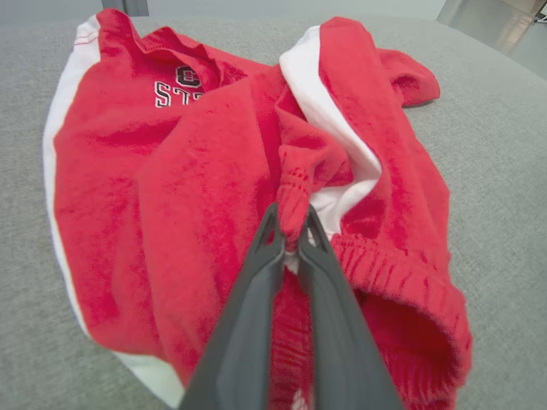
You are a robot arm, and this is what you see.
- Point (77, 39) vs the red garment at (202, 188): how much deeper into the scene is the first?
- 75 millimetres
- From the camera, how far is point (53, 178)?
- 129 millimetres
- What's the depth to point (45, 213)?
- 122 millimetres
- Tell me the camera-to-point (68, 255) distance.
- 112 millimetres
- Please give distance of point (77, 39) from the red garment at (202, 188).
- 173 millimetres
